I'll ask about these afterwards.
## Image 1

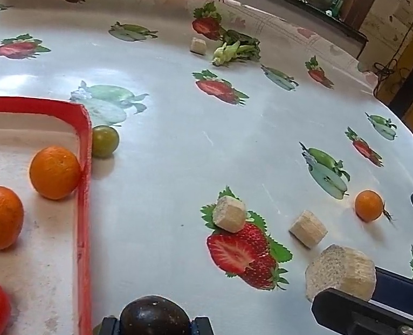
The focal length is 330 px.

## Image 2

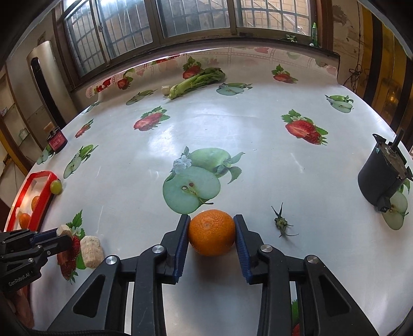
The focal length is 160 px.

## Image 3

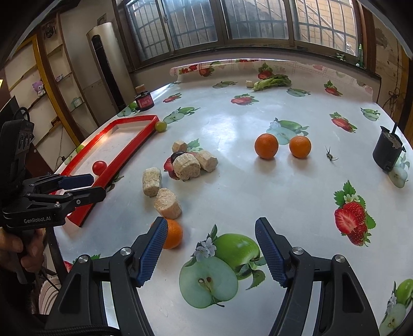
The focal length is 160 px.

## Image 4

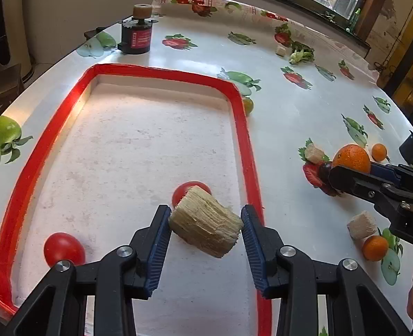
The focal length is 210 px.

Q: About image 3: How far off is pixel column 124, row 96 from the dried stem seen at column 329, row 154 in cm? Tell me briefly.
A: Best guess: 218.0 centimetres.
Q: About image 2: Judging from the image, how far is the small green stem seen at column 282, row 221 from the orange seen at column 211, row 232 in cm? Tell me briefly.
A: 6.8 centimetres or so.
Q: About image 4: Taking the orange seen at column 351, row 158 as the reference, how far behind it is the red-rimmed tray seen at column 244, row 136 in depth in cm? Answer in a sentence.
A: It's 8.9 centimetres farther away.
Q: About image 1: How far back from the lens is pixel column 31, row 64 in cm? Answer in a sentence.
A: That's 34.4 centimetres.
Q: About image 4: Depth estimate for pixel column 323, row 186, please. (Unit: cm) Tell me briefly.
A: Maybe 24.6 centimetres.
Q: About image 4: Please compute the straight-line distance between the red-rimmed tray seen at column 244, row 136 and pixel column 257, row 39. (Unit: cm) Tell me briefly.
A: Straight line: 44.9 centimetres.
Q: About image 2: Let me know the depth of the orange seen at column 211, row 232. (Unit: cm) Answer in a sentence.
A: I'd say 9.7 centimetres.
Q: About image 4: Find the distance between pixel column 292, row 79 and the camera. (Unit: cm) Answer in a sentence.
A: That's 40.7 centimetres.
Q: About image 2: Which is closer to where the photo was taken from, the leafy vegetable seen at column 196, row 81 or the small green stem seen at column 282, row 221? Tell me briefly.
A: Going with the small green stem.
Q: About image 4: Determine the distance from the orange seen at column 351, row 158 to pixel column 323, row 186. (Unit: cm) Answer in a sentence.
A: My estimate is 11.6 centimetres.
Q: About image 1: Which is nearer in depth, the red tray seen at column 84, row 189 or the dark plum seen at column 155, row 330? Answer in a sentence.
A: The dark plum is the nearer one.
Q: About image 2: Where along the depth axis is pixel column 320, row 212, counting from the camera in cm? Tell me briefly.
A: 12.3 centimetres from the camera.
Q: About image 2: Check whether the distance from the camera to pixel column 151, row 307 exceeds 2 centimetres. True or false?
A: true
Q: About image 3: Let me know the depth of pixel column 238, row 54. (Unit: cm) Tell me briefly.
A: Somewhere near 104.0 centimetres.
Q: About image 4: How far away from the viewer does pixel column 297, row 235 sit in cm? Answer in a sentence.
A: Pixel column 297, row 235 sits about 19.8 centimetres away.
